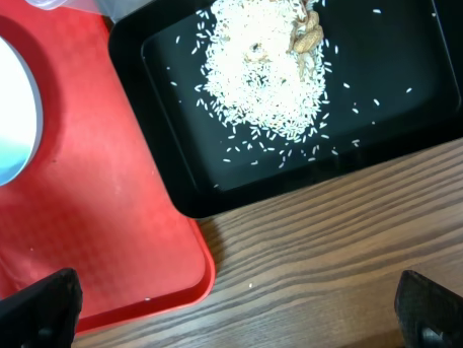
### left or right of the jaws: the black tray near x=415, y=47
Right

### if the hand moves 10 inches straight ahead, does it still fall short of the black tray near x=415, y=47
No

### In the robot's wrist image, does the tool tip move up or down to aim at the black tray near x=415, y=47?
Up

